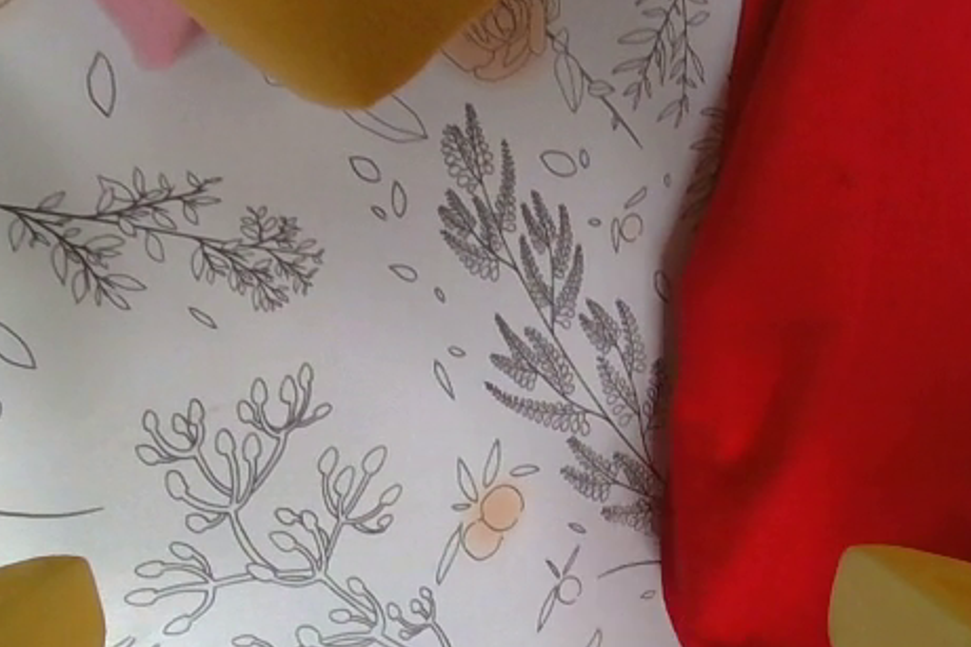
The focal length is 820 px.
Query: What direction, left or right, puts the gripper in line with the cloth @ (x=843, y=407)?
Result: right
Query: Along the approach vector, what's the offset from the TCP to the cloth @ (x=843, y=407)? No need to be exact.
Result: 11 centimetres
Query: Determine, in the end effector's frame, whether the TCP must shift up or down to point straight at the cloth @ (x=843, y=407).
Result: down
